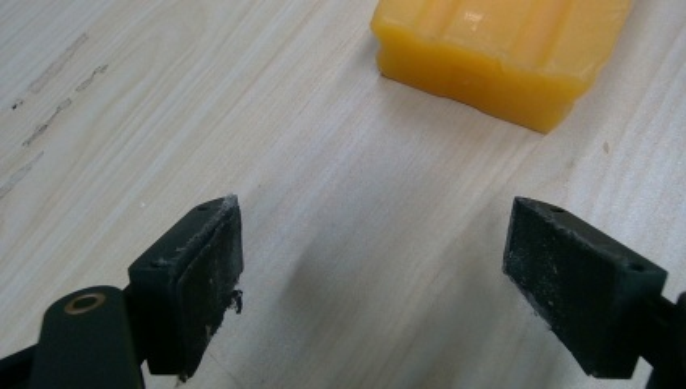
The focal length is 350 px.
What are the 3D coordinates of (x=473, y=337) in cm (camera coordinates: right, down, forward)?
(4.1, 4.5, 11.0)

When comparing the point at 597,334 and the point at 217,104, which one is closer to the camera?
the point at 597,334

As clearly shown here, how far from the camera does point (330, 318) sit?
0.391ft

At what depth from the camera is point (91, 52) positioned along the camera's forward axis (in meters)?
0.18

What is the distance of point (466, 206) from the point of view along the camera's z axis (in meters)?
0.12

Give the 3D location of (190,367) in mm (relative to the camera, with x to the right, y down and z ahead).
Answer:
(-30, 34, 68)

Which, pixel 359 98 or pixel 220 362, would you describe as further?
pixel 359 98

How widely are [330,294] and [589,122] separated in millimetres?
110

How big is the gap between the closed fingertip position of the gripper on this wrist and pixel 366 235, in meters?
0.01

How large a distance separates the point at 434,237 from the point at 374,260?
0.02m

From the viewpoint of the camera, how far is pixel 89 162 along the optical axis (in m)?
0.16

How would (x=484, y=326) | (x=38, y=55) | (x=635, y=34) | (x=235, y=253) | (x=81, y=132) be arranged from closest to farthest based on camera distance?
(x=235, y=253) < (x=484, y=326) < (x=635, y=34) < (x=81, y=132) < (x=38, y=55)

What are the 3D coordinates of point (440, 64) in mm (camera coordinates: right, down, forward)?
(33, -44, 117)

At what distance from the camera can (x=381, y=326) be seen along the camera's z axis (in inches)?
4.55

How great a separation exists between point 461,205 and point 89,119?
0.17m

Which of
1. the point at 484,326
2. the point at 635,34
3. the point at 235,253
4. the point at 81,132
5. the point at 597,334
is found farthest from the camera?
the point at 81,132

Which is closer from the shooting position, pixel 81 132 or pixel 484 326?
pixel 484 326

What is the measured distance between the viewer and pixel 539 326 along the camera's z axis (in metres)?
0.11

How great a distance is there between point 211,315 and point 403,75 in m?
0.11

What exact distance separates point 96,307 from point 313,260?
0.07 metres

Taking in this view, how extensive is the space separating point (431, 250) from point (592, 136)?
0.07 metres

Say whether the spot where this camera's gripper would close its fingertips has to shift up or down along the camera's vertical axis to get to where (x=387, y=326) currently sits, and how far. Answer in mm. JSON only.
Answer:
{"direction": "down", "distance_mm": 36}

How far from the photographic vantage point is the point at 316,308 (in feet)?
0.40

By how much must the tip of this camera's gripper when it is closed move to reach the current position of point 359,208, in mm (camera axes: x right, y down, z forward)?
(-3, -3, 15)

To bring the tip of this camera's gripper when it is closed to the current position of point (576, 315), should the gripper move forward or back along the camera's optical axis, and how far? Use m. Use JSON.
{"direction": "back", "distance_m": 0.042}

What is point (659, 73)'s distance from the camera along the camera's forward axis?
0.13 meters

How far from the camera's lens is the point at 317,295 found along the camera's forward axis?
12.2 centimetres
